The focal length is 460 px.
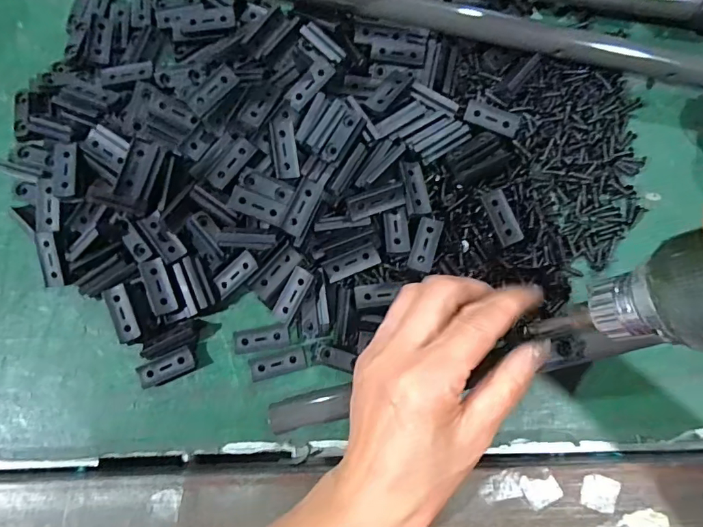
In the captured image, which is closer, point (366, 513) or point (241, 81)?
point (366, 513)

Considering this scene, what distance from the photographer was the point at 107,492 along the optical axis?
10.71 inches

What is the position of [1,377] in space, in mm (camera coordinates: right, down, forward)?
(-221, 72, 293)

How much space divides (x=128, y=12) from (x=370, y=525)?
35.8cm

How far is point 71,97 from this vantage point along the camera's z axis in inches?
11.98

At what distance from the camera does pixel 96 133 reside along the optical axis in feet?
0.979

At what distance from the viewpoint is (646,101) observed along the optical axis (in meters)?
0.319

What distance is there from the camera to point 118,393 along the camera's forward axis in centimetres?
28.9

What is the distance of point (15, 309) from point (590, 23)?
43.9 cm

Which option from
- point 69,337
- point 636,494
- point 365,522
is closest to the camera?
point 365,522

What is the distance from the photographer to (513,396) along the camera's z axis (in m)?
0.219

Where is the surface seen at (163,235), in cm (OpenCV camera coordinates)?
(-11.7, -1.8, 28.9)

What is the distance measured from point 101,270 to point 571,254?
0.970ft

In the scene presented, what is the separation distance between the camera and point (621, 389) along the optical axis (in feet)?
0.931

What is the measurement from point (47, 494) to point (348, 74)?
0.315 metres

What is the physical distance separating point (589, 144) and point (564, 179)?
0.029 metres

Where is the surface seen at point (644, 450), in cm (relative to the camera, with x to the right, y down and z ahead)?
(17.6, 11.3, 27.9)

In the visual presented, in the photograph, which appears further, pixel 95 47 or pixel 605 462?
pixel 95 47

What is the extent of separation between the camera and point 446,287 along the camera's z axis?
0.234 metres

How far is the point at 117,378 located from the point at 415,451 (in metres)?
0.196

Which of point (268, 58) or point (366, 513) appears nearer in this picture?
point (366, 513)

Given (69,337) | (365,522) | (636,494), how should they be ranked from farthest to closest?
1. (69,337)
2. (636,494)
3. (365,522)

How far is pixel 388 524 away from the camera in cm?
21.0
